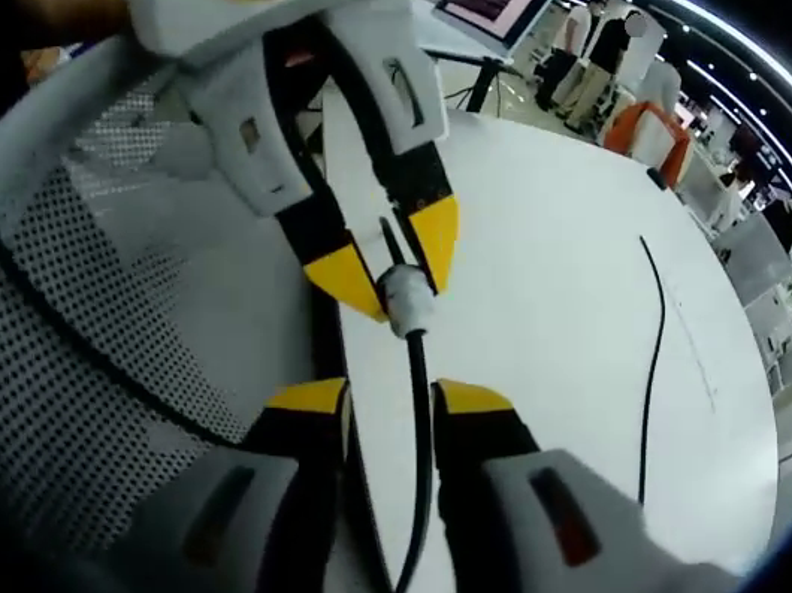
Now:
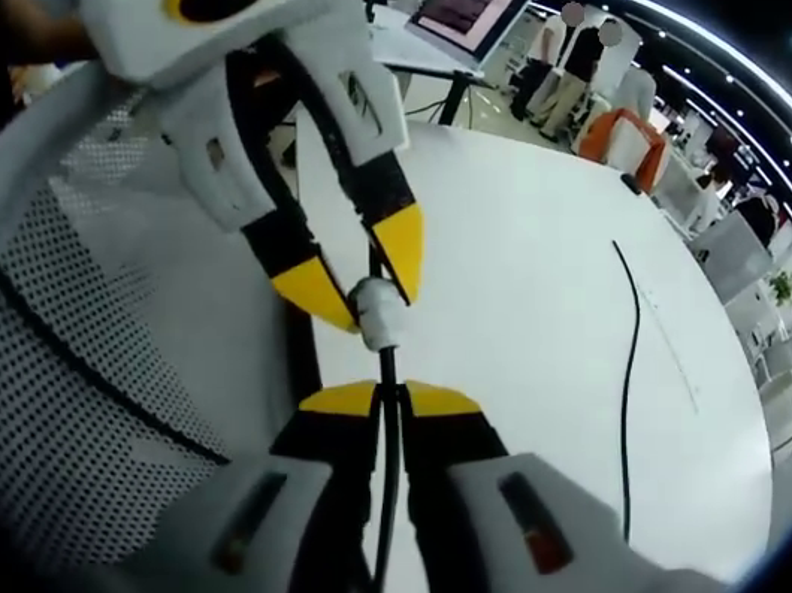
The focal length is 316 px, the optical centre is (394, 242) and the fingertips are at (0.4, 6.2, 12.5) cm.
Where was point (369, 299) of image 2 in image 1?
[398, 285]
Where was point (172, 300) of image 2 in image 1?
[195, 287]
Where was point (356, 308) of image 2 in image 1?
[385, 293]
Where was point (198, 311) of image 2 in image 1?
[221, 298]
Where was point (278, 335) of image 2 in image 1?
[303, 323]
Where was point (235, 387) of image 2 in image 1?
[257, 376]
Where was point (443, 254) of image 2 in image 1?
[474, 245]
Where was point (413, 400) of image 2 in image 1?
[447, 398]
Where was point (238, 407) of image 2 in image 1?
[260, 396]
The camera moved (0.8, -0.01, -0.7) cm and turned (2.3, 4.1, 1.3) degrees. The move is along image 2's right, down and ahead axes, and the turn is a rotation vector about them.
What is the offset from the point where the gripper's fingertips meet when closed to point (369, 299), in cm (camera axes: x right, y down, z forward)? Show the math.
Same point in image 1: (398, 285)
Lens distortion: small
Without the rotation = (398, 285) rotated by (-2.3, -4.1, -1.3) degrees = (376, 298)
Disparity in x = 376 - 369 = 7 px, too small to triangulate
Depth by eye ≈ 13.0 cm
Right of the camera = (x - centre x) × depth / focal length = (369 - 394) × 13.0 / 316 = -1.0 cm
Down from the camera = (y - centre y) × depth / focal length = (299 - 242) × 13.0 / 316 = 2.3 cm
Offset = (right, down, depth) - fingertips = (-1.0, 2.3, 13.0) - (0.4, 6.2, 12.5) = (-1.4, -3.9, 0.5) cm
Between the fingers? no
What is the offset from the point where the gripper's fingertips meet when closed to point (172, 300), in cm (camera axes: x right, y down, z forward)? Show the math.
Same point in image 1: (195, 287)
Lens distortion: too large to triangulate
Depth by eye ≈ 23.6 cm
Right of the camera ≈ -20.5 cm
Down from the camera ≈ 5.4 cm
Offset = (right, down, depth) - fingertips = (-20.5, 5.4, 23.6) - (0.4, 6.2, 12.5) = (-20.9, -0.8, 11.1) cm
Between the fingers? no
